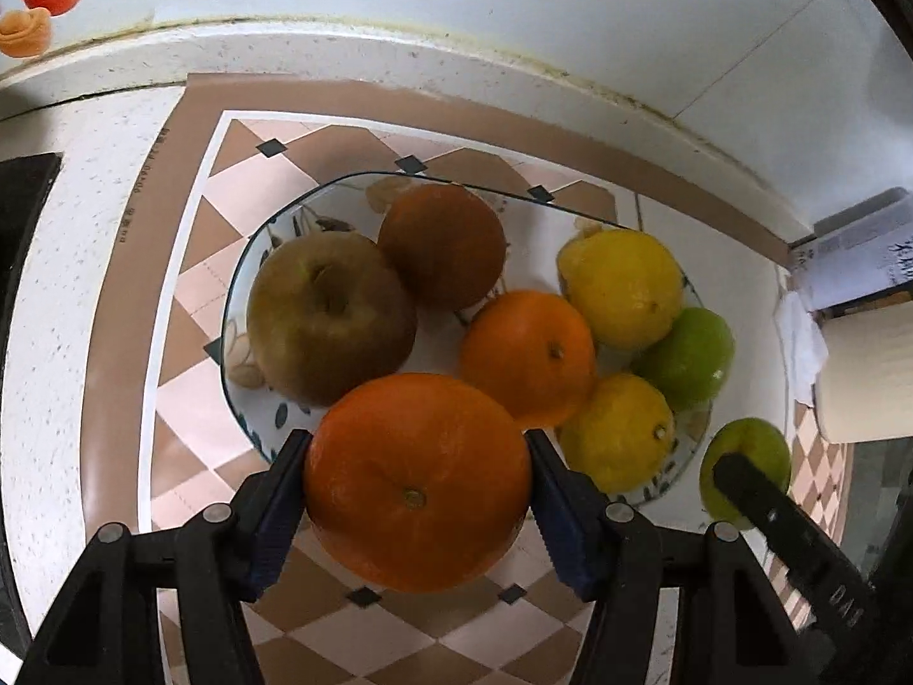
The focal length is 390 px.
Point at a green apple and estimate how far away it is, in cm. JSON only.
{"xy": [329, 309], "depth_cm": 12.4}
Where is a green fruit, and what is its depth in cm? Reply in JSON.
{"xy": [690, 363], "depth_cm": 16.1}
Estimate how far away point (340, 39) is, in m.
0.18
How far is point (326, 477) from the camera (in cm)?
8.5
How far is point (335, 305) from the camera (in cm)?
12.5
